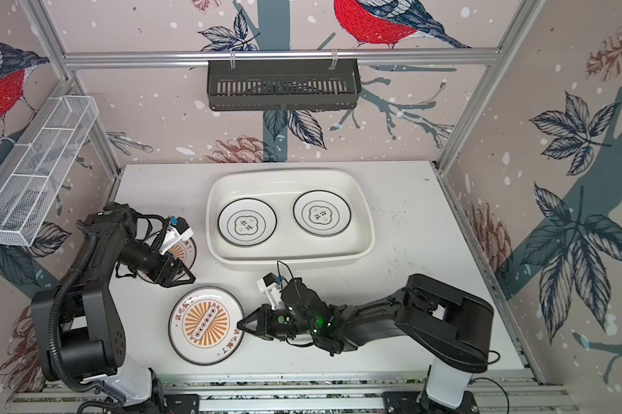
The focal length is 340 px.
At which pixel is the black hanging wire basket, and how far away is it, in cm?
(258, 84), 108.1 cm
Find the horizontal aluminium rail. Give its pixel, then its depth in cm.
(4, 54), 77.0 cm
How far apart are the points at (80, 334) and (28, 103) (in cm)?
65.1
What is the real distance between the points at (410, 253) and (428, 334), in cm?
57.9
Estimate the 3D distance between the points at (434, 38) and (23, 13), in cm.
104.6
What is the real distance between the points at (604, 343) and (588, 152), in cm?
37.7
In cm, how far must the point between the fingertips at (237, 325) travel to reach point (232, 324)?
1.5
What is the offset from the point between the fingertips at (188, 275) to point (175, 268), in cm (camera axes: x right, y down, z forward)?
-1.0, -3.5, -8.4
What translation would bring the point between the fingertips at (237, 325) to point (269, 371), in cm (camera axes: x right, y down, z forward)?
7.5, 10.4, -0.8
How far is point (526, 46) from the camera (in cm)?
88.4
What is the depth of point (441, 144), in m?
1.213
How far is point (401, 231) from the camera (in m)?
1.073
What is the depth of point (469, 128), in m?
1.116
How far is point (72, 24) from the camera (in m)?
0.900
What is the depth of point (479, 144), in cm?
106.5
